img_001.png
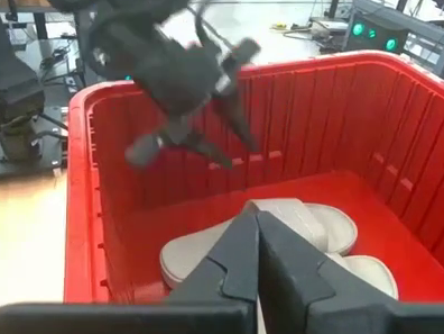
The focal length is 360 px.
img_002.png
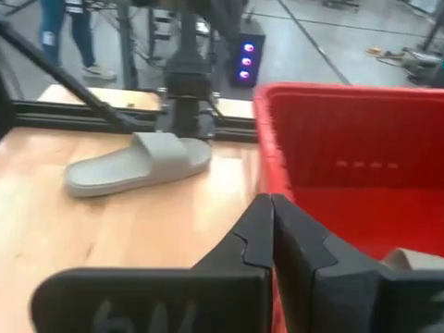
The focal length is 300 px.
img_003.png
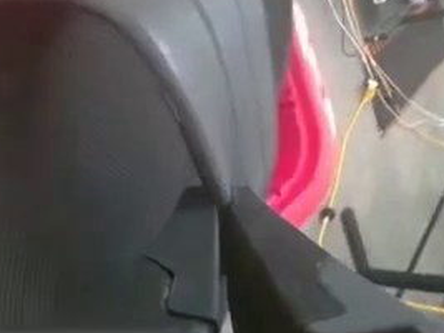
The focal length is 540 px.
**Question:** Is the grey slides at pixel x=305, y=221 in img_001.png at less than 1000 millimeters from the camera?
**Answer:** yes

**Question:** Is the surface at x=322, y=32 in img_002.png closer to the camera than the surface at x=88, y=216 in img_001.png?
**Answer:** no

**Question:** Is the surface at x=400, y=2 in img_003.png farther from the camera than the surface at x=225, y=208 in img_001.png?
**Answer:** yes

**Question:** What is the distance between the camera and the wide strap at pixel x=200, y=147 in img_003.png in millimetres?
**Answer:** 104

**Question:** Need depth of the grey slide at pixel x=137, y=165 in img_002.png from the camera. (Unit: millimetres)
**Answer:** 540

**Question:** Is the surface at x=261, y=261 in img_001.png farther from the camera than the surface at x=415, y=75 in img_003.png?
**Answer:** no

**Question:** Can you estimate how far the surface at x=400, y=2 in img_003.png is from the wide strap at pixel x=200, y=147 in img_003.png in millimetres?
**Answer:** 3295

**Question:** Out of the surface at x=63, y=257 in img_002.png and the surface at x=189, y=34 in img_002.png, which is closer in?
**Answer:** surface at x=63, y=257 in img_002.png

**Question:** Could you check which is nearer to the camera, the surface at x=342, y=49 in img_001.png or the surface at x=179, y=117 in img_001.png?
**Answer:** surface at x=179, y=117 in img_001.png

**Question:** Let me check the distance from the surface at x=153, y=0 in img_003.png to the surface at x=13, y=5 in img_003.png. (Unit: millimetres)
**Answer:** 28

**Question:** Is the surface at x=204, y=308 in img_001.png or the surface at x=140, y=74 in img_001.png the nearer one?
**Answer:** surface at x=204, y=308 in img_001.png

